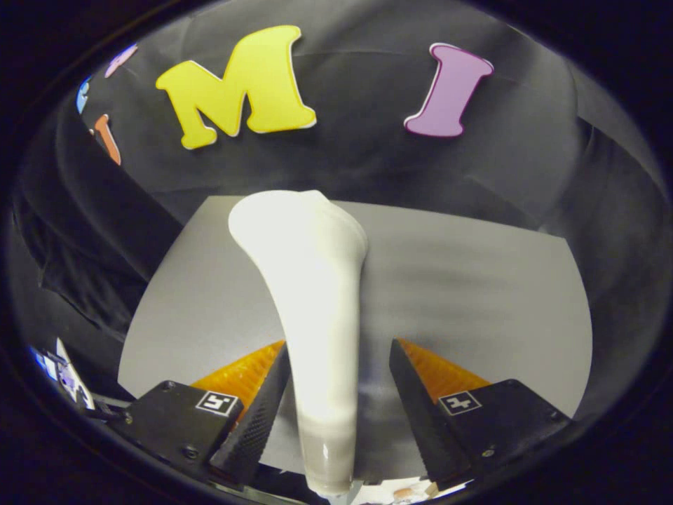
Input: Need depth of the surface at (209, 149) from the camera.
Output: approx. 43.0 cm
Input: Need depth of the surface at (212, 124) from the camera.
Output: approx. 36.6 cm
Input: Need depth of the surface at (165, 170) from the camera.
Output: approx. 46.7 cm
